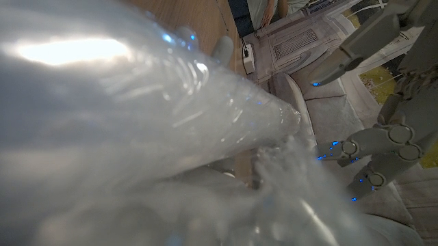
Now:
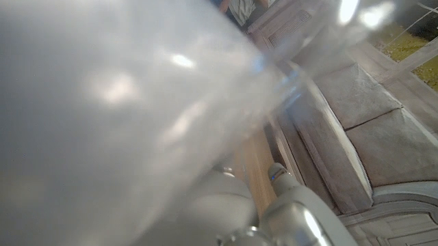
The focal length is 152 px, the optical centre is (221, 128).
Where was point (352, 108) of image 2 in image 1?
[331, 135]
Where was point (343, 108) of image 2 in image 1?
[323, 133]
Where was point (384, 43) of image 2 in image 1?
[373, 83]
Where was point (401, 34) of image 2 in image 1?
[389, 80]
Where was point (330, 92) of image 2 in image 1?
[316, 115]
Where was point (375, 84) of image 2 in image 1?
[356, 119]
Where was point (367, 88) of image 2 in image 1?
[349, 121]
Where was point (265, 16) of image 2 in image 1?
[276, 25]
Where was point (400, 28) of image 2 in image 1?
[389, 74]
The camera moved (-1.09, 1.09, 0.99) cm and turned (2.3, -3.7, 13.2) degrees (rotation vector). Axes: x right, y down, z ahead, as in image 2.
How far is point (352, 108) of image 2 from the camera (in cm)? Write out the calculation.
Same point in image 1: (331, 135)
Lens distortion: small
Corrected for the turn = (331, 135) rotated by (-2.3, 3.7, -13.2) degrees = (346, 114)
Shift in x = 346 - 352 = -6 px, too small to triangulate
Estimated depth: about 48.4 cm
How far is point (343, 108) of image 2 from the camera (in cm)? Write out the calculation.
Same point in image 1: (323, 133)
Lens distortion: small
Corrected for the turn = (323, 133) rotated by (-2.3, 3.7, -13.2) degrees = (337, 114)
Shift in x = 337 - 343 = -6 px, too small to triangulate
Estimated depth: about 49.4 cm
